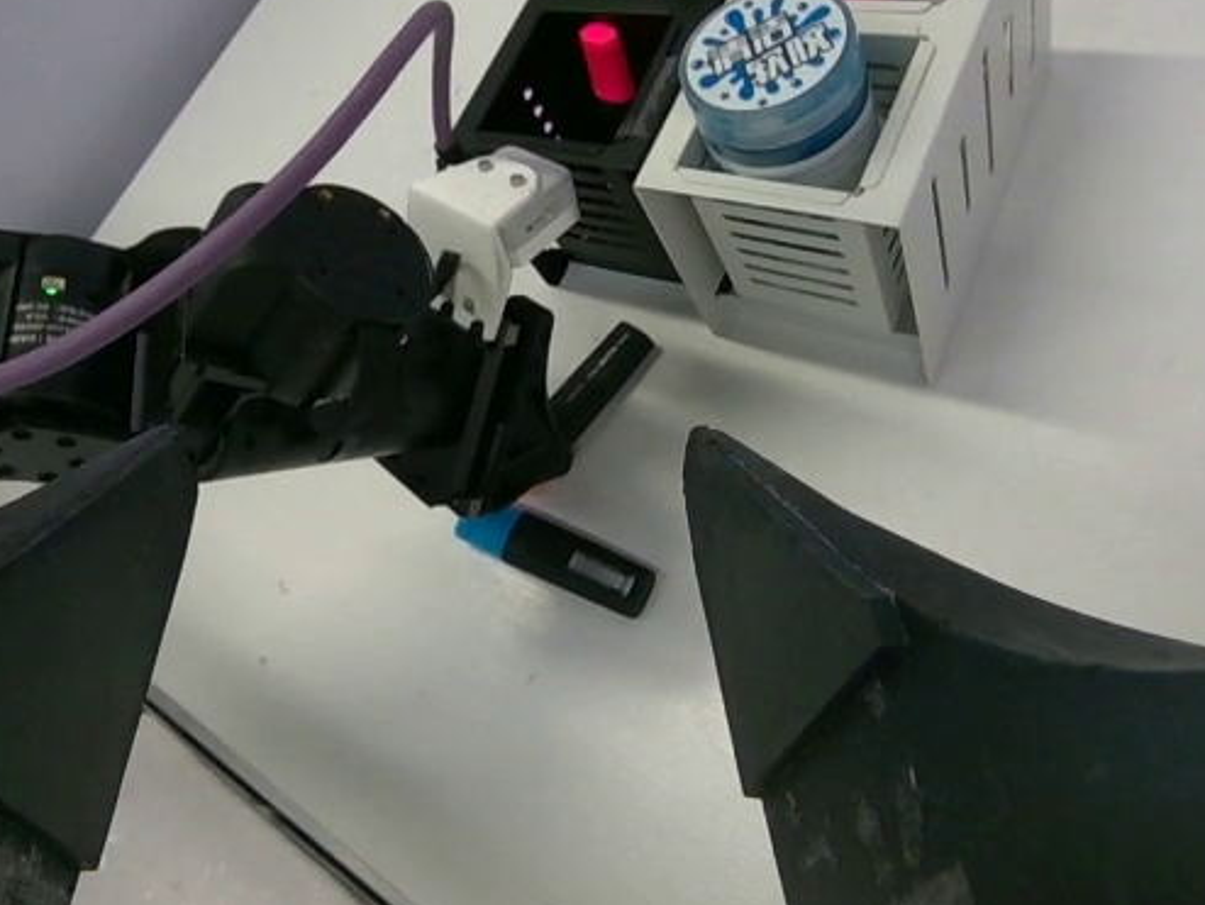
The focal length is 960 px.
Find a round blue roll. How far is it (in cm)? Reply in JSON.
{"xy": [774, 79], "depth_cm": 33.8}
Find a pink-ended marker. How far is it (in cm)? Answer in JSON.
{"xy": [601, 62], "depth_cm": 45.4}
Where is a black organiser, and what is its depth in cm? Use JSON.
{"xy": [513, 115], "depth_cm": 47.5}
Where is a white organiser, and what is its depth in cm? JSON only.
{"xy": [818, 250], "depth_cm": 38.8}
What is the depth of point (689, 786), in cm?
38.9
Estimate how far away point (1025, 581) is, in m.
0.370
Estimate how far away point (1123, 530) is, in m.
0.362
